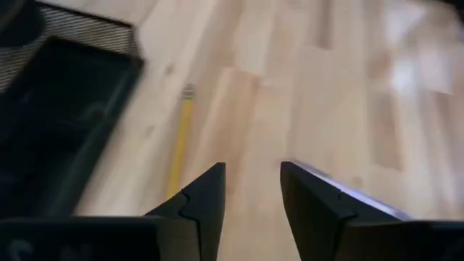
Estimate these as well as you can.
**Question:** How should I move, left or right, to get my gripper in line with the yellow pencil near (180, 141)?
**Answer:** Left

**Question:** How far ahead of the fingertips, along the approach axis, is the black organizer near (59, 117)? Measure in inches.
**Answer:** 4.2 in

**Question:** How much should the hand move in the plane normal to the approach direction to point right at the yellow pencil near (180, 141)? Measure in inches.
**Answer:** Left 2.4 in / down 1.2 in

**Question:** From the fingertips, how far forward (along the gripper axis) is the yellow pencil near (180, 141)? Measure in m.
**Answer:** 0.114 m

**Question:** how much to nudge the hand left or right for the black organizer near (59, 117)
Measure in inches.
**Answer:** Left 6.6 in

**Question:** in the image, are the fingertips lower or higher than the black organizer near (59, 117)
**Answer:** Lower

